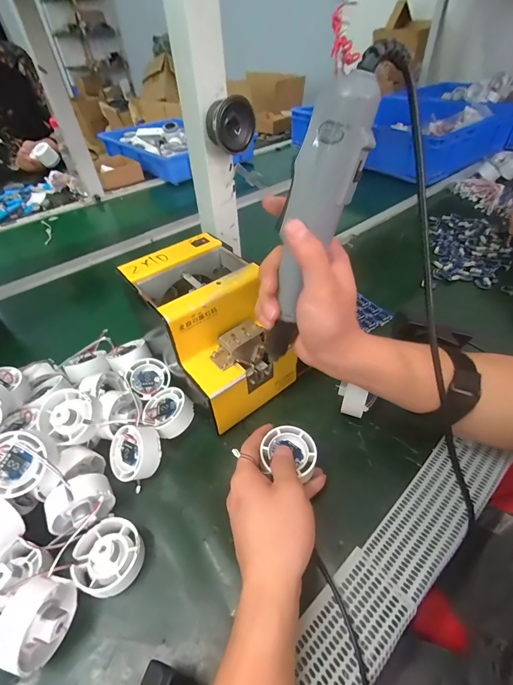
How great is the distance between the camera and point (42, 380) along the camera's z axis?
39.3cm

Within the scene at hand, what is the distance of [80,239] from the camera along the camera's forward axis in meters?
0.962

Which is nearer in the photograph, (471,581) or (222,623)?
(222,623)

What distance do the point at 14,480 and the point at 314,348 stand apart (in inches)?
11.15

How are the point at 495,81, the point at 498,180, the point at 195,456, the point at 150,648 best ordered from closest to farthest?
1. the point at 150,648
2. the point at 195,456
3. the point at 498,180
4. the point at 495,81

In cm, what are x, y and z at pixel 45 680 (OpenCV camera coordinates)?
(-15.9, 25.4, 24.0)

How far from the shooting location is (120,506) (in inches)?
12.47

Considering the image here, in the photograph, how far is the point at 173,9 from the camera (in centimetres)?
30.2

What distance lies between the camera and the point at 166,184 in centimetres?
99.5

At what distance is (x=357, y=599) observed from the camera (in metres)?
0.256

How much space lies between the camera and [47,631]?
232 millimetres

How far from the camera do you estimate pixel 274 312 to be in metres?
0.262

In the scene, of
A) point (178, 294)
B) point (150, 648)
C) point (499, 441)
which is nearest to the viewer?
point (150, 648)

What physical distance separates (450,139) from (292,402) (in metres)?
0.867

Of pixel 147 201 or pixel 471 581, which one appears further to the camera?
pixel 147 201

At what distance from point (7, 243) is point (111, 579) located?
93.9cm

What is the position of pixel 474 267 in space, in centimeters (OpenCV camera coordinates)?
(39.8, -13.7, 58.2)

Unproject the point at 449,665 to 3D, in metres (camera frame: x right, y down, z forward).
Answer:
(0.222, 0.370, 0.366)

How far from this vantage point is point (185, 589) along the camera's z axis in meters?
0.262

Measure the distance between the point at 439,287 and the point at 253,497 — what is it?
0.496 metres

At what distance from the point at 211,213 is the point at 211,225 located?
1.7cm

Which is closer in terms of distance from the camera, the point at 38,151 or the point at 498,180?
the point at 498,180

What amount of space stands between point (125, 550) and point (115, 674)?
7.8cm
